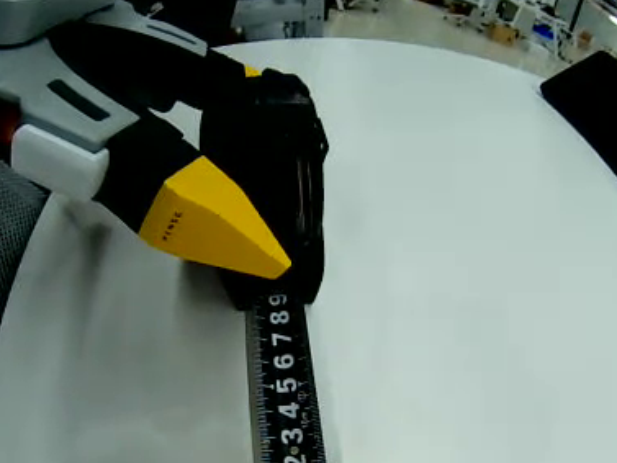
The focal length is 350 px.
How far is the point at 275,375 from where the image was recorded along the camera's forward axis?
0.382 feet

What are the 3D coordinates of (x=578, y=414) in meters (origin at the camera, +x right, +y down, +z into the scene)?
(0.143, 0.083, 0.121)

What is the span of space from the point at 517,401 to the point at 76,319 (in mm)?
236

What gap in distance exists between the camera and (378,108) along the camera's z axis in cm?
29.2

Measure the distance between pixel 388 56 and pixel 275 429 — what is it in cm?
43.0

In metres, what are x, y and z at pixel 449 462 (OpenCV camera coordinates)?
(0.061, 0.093, 0.113)

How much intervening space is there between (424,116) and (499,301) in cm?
18.4

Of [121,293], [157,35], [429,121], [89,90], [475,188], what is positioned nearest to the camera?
[89,90]

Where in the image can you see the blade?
(285, 382)

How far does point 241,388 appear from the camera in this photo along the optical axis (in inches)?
5.37

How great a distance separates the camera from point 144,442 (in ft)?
0.389

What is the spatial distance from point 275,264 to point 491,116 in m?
0.289

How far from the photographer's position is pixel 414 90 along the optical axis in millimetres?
324

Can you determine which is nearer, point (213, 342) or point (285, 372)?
point (285, 372)

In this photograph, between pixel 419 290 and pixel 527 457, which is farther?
pixel 419 290

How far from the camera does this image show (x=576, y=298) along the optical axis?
0.166m

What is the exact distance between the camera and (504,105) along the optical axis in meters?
0.325

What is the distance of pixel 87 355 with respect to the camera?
0.475 ft
